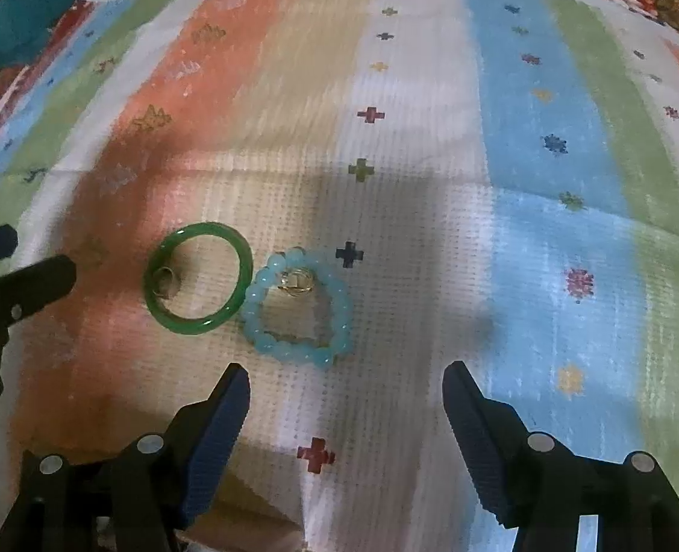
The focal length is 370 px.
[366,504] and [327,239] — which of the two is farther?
[327,239]

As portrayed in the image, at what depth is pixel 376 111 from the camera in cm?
25.2

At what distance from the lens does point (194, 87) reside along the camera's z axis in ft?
0.928

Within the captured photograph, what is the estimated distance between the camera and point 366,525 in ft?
0.513

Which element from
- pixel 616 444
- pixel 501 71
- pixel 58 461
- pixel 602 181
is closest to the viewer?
pixel 58 461

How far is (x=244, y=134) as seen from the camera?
254mm

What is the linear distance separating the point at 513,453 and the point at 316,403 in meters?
0.127

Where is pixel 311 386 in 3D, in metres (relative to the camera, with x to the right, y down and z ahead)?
(-0.015, 0.058, 0.188)

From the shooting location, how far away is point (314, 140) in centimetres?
24.6

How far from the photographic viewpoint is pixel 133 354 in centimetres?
19.9

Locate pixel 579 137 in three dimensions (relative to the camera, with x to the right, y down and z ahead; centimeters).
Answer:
(19.0, -11.1, 23.5)

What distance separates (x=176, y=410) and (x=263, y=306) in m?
0.080

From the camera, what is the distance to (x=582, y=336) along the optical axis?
18.2 centimetres

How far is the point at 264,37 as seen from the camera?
0.995 feet

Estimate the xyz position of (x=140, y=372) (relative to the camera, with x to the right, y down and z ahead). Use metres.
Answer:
(-0.121, 0.058, 0.195)

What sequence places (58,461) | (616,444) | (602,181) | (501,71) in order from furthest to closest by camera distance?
(501,71) → (602,181) → (616,444) → (58,461)

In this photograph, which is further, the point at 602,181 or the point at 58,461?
the point at 602,181

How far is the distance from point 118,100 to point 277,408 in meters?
0.326

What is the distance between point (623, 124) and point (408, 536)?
1.184ft

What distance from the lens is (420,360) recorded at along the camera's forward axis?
187 millimetres

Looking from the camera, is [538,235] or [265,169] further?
[265,169]

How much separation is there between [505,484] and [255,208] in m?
0.207

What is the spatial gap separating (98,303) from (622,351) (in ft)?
1.113
